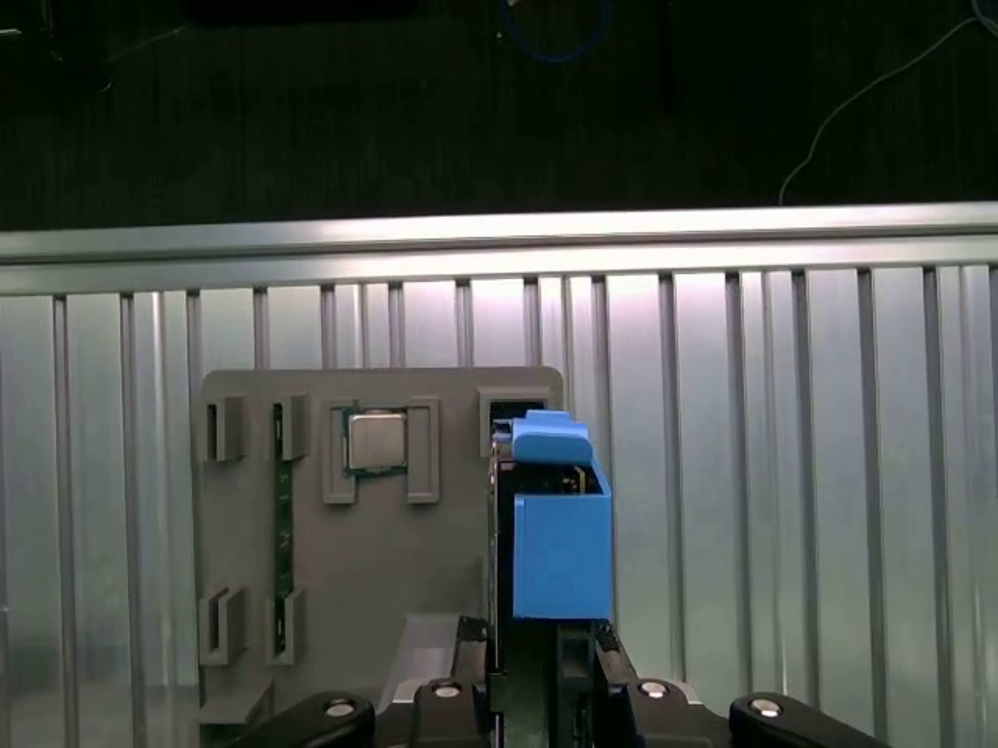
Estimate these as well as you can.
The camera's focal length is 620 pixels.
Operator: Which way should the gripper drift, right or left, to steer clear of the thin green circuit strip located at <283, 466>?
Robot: right
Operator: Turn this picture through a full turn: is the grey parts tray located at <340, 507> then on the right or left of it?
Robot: left
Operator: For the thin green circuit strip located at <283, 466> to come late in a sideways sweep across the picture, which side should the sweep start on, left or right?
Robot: right
